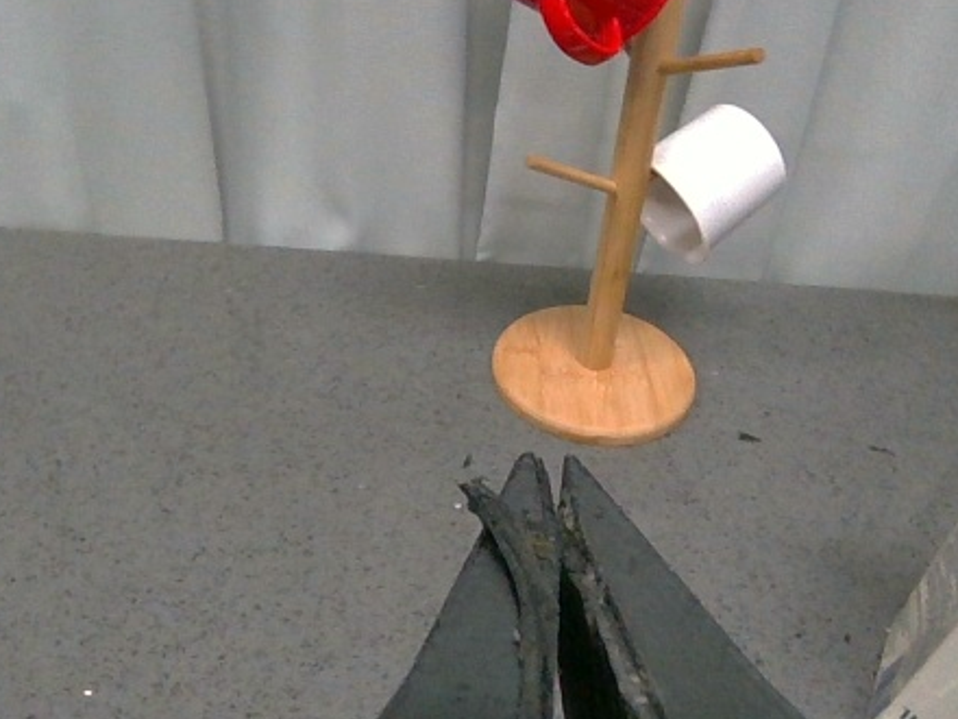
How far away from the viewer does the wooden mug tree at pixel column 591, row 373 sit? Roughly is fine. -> 55 centimetres
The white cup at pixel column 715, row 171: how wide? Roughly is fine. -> 6 centimetres
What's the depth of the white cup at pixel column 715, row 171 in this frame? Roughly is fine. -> 48 centimetres
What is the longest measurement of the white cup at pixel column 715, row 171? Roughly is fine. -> 9 centimetres
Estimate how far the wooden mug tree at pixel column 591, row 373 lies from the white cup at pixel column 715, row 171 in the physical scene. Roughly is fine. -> 15 centimetres
